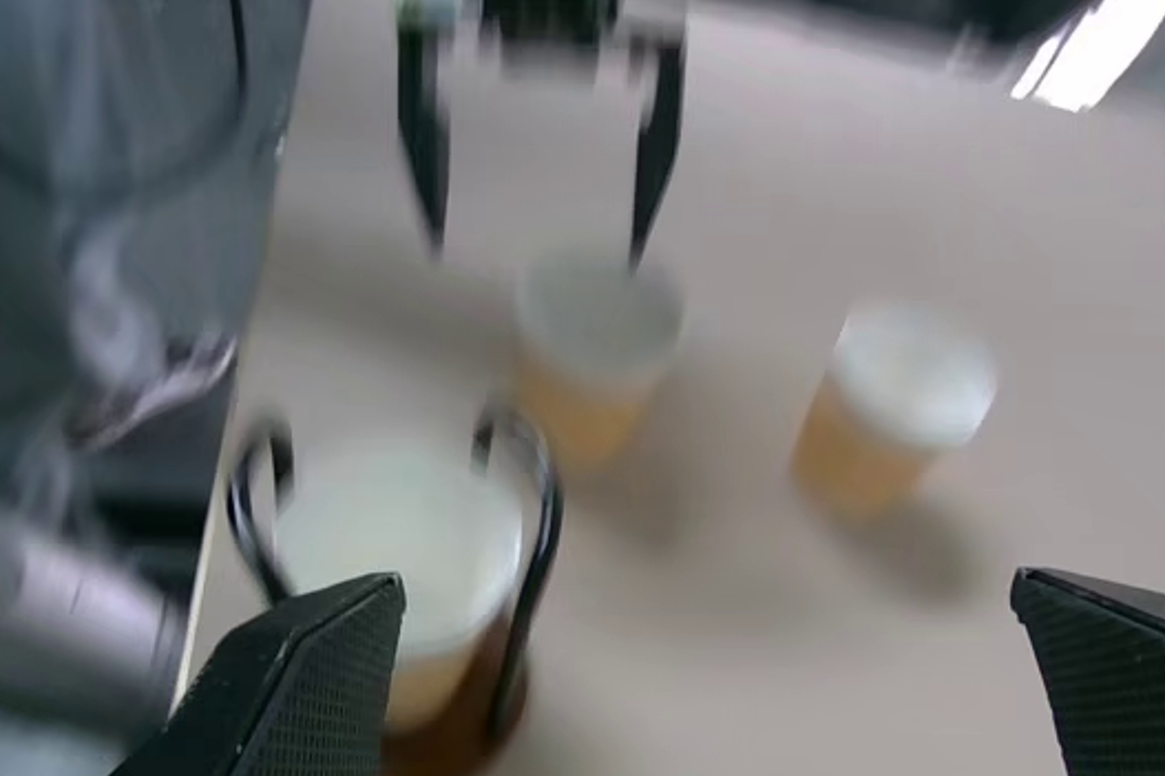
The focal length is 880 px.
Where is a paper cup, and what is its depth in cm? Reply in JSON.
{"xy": [889, 410], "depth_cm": 37.7}
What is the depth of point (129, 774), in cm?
6.4
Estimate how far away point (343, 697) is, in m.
0.084
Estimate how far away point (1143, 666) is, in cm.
7.9
